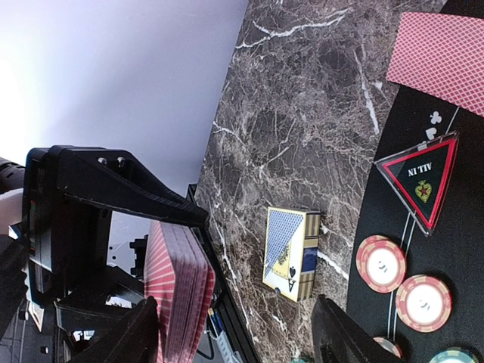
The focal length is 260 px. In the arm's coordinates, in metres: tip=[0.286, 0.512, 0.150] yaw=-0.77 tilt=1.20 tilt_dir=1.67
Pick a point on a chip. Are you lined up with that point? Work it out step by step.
Chip: at (380, 259)
Spot straight below the gripper: (398, 271)
Error right in the picture ≈ -0.015 m
Error up in the picture ≈ 0.009 m
Picture right, in the arm's axes = (cos(yaw), sin(yaw)) = (cos(-0.77), sin(-0.77)) = (0.718, -0.696)
Picture up, in the arm's axes = (-sin(yaw), cos(yaw)) = (0.696, 0.718)
Move = error right × picture right + error up × picture up = -0.015 × (0.718, -0.696) + 0.009 × (0.696, 0.718) = (-0.005, 0.017) m
Target = tip + move = (0.286, 0.512) + (-0.005, 0.017) = (0.281, 0.529) m
Distance to move = √((-0.005)² + 0.017²) = 0.018 m
Lined up (within 0.02 m)? 0.018 < 0.02, so yes
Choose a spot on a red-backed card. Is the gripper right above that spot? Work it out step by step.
Red-backed card: at (437, 60)
Spot straight below the gripper: (398, 271)
Error right in the picture ≈ 0.057 m
Error up in the picture ≈ 0.141 m
Picture right, in the arm's axes = (cos(yaw), sin(yaw)) = (cos(-0.77), sin(-0.77)) = (0.718, -0.696)
Picture up, in the arm's axes = (-sin(yaw), cos(yaw)) = (0.696, 0.718)
Move = error right × picture right + error up × picture up = 0.057 × (0.718, -0.696) + 0.141 × (0.696, 0.718) = (0.139, 0.062) m
Target = tip + move = (0.286, 0.512) + (0.139, 0.062) = (0.425, 0.574) m
Distance to move = √(0.139² + 0.062²) = 0.152 m
Lined up (within 0.02 m)? 0.152 ≥ 0.02, so no
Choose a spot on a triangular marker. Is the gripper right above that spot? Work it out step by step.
Triangular marker: at (417, 172)
Spot straight below the gripper: (398, 271)
Error right in the picture ≈ 0.020 m
Error up in the picture ≈ 0.067 m
Picture right, in the arm's axes = (cos(yaw), sin(yaw)) = (cos(-0.77), sin(-0.77)) = (0.718, -0.696)
Picture up, in the arm's axes = (-sin(yaw), cos(yaw)) = (0.696, 0.718)
Move = error right × picture right + error up × picture up = 0.020 × (0.718, -0.696) + 0.067 × (0.696, 0.718) = (0.061, 0.034) m
Target = tip + move = (0.286, 0.512) + (0.061, 0.034) = (0.347, 0.546) m
Distance to move = √(0.061² + 0.034²) = 0.070 m
Lined up (within 0.02 m)? 0.070 ≥ 0.02, so no
